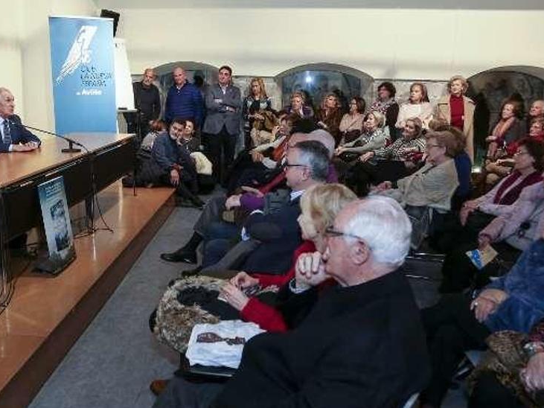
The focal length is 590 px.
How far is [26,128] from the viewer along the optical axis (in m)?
4.37

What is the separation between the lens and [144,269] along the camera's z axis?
388cm

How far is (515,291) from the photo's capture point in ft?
7.66

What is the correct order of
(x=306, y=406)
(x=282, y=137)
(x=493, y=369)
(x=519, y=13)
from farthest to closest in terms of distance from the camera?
1. (x=519, y=13)
2. (x=282, y=137)
3. (x=493, y=369)
4. (x=306, y=406)

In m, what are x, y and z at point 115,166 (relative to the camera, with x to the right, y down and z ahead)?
(-1.28, -0.31, 4.70)

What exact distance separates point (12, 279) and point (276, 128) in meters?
3.97

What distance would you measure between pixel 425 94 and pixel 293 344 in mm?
5890

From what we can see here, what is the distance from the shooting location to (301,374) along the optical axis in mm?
1374

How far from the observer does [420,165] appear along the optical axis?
5.14 metres

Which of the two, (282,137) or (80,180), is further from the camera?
(282,137)

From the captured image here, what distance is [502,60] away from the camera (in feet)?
25.5

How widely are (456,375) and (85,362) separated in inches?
62.6

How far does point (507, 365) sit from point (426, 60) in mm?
6361

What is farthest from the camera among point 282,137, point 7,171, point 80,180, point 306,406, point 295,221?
point 282,137

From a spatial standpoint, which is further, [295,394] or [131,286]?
[131,286]

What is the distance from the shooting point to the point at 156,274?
3.80 metres

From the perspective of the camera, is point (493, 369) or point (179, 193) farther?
point (179, 193)

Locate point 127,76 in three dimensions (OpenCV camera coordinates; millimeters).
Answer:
(-1813, -1608, 7211)

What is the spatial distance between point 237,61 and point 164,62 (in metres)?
1.00

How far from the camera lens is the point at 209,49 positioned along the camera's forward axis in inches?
308

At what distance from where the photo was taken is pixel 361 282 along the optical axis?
1434 mm

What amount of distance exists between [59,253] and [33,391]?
3.80 feet

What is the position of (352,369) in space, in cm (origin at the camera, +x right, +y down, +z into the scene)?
(16, 34, 125)
